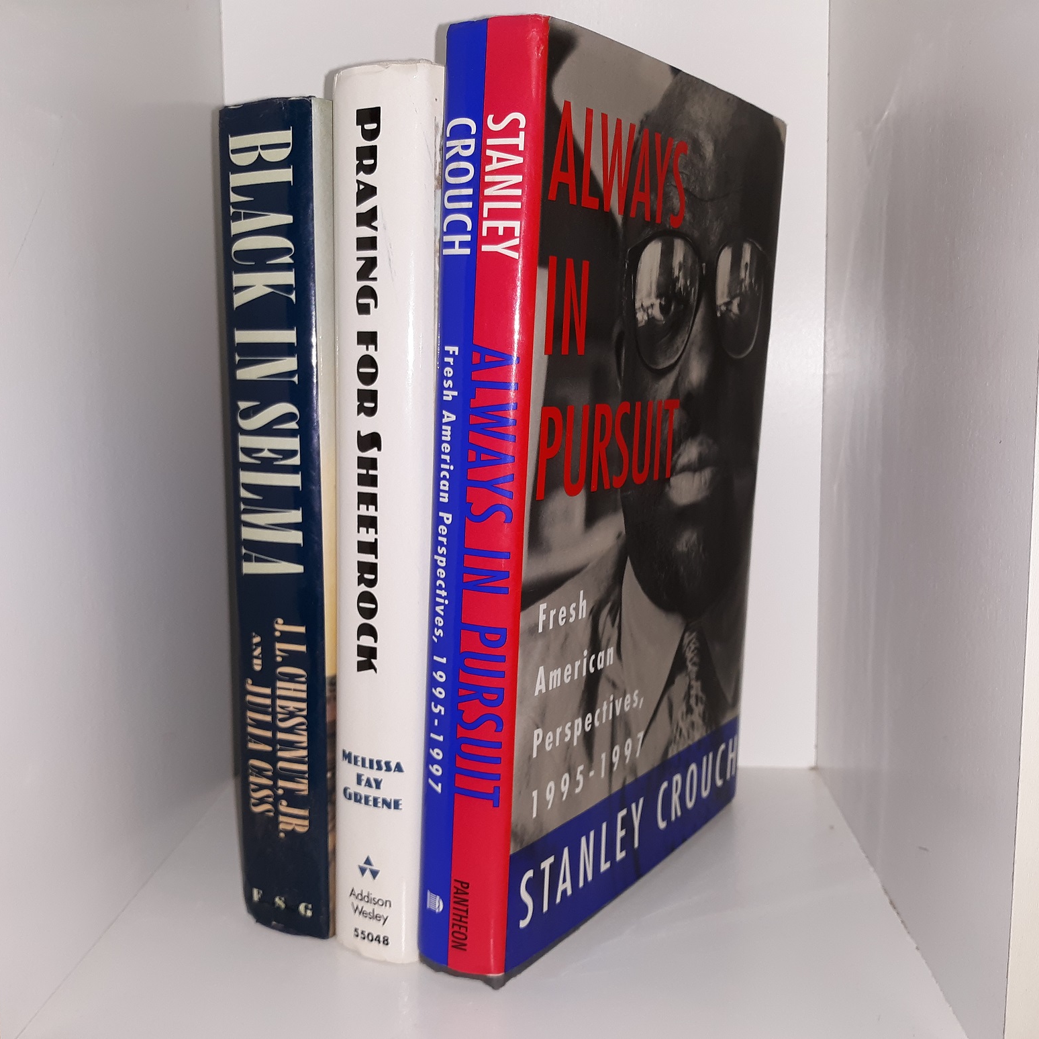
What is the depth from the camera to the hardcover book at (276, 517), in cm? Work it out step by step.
Edges: (276, 99), (276, 929)
Actual size across the view: about 28.0 cm
Size in pixels = 929 - 99 = 830 px
Focal length: about 1120 px
Depth = focal length * actual size / size in pixels = 1120 * 28.0 / 830 = 37.8 cm
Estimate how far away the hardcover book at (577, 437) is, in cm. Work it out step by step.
Edges: (553, 18), (522, 965)
Actual size across the view: about 28.9 cm
Size in pixels = sqrt((553 - 522)^2 + (965 - 18)^2) = 948 px
Depth = focal length * actual size / size in pixels = 1120 * 28.9 / 948 = 34.1 cm
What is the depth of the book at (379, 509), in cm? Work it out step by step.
Edges: (385, 61), (385, 962)
Actual size across the view: about 28.9 cm
Size in pixels = 962 - 61 = 901 px
Depth = focal length * actual size / size in pixels = 1120 * 28.9 / 901 = 35.9 cm
